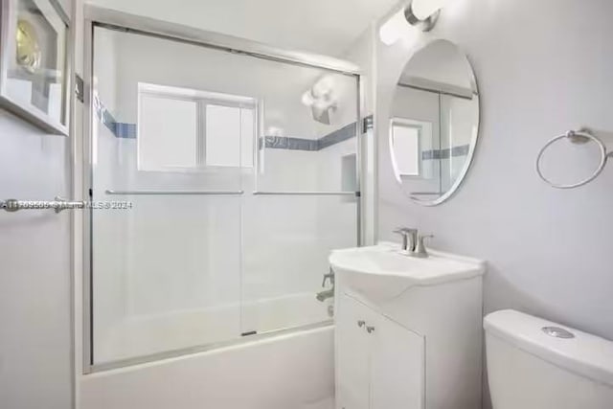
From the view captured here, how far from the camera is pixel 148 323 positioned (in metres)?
2.04

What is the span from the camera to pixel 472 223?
118cm

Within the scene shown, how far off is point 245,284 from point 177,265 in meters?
0.56

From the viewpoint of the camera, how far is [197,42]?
5.34ft

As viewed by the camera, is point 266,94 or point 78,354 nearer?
point 78,354

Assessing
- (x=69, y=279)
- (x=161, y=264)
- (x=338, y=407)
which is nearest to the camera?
(x=69, y=279)

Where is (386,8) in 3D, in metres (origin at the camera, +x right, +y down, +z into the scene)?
(0.48, -1.18, 1.70)

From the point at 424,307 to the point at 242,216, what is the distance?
1.65m

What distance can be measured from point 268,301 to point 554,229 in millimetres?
1896

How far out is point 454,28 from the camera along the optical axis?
1261 mm

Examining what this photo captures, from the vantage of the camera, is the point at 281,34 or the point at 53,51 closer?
the point at 53,51

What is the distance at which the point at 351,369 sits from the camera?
1.35m

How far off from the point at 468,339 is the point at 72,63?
1888mm

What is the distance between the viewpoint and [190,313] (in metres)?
2.20

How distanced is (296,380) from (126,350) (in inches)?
37.8

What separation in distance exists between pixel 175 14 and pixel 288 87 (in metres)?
0.88

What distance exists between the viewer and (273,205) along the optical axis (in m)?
2.37

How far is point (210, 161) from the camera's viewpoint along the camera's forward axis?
7.75ft

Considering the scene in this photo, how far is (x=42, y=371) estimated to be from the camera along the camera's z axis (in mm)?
942

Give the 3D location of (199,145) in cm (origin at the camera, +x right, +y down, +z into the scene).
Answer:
(-89, -49, 234)

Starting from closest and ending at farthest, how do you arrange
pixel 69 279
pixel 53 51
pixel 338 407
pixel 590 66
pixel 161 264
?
pixel 590 66 → pixel 53 51 → pixel 69 279 → pixel 338 407 → pixel 161 264

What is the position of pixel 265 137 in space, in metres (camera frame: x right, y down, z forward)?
(-0.34, -0.57, 2.38)

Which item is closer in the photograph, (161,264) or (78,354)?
(78,354)
